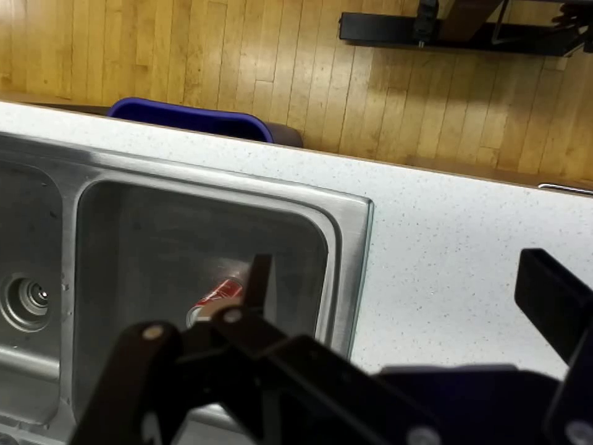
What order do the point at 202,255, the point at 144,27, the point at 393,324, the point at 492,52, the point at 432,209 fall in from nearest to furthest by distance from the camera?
the point at 432,209 < the point at 393,324 < the point at 202,255 < the point at 492,52 < the point at 144,27

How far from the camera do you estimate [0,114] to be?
0.63m

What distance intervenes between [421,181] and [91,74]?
137.0 cm

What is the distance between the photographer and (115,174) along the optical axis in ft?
2.01

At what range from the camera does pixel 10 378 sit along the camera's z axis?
822mm

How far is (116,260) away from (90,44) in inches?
41.55

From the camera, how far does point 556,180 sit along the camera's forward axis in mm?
1267

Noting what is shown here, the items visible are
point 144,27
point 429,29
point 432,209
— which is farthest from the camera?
point 144,27

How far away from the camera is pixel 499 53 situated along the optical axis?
1.23m

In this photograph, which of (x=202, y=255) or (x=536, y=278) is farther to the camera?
(x=202, y=255)

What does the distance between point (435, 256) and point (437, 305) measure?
0.207 ft

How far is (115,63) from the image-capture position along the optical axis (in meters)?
1.49

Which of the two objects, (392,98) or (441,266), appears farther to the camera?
(392,98)

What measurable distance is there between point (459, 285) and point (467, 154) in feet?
2.87

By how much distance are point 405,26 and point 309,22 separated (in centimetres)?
28.8

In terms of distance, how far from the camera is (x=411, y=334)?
56.4 centimetres

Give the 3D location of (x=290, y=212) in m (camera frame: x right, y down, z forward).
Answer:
(-0.007, -0.012, 0.572)

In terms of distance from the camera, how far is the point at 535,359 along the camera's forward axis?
21.05 inches

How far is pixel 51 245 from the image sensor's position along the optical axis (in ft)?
2.67

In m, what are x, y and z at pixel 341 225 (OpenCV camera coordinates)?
(0.056, 0.003, 0.552)

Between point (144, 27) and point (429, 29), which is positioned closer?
point (429, 29)

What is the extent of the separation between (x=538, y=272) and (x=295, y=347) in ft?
0.30

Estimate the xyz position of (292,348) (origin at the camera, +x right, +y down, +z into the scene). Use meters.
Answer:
(-0.001, 0.026, 0.095)
